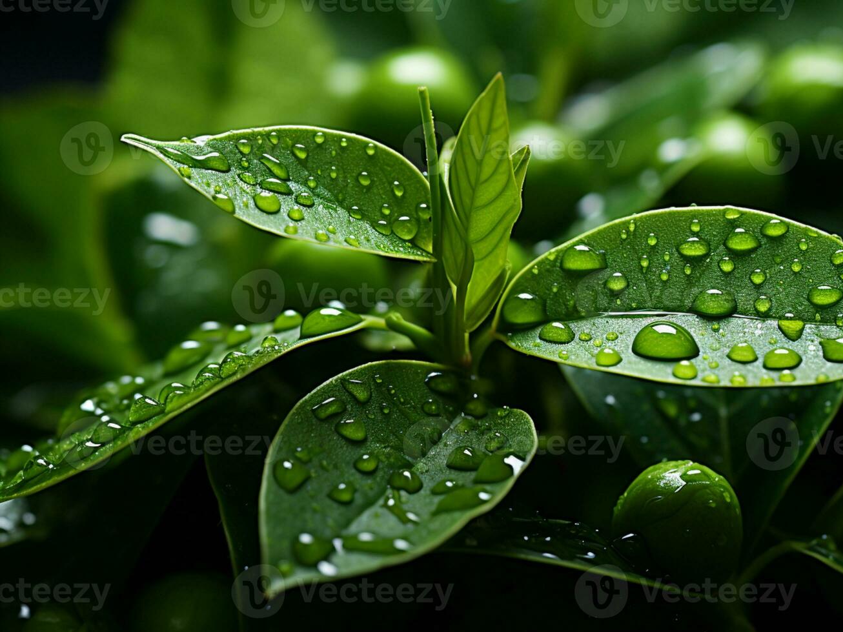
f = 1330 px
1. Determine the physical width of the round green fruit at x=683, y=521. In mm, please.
17 millimetres
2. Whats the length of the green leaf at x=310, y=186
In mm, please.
40 millimetres
